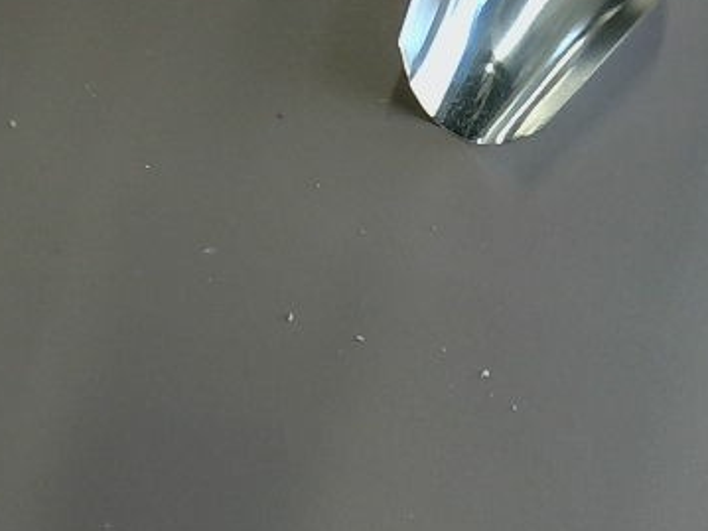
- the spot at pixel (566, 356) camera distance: 36 cm.
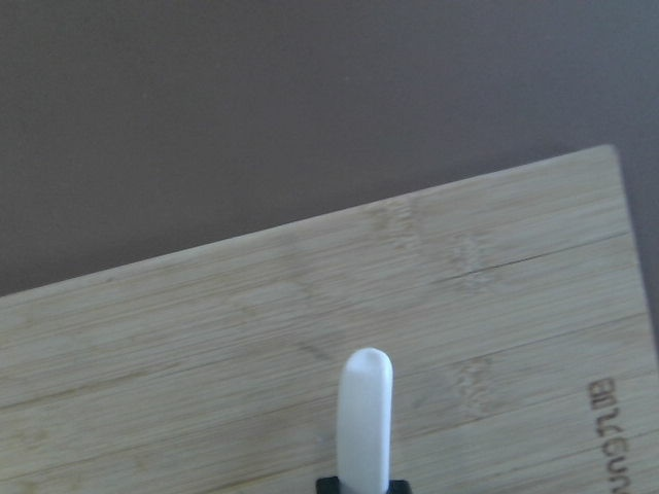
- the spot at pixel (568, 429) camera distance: 21 cm.
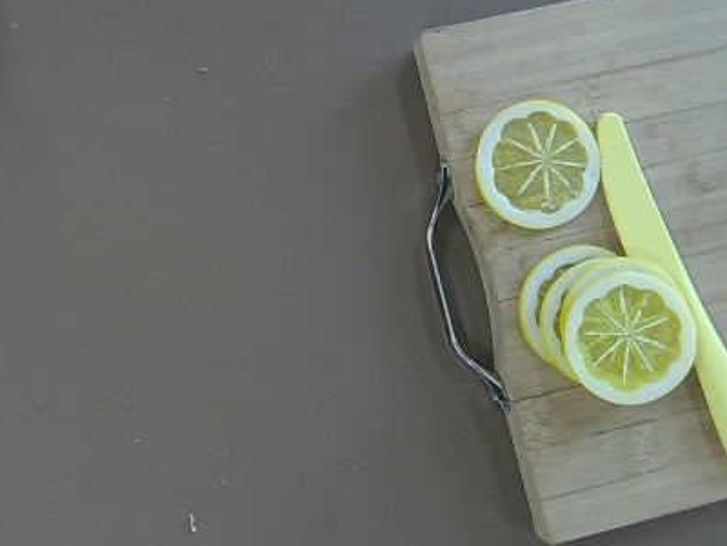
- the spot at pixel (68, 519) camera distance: 37 cm.
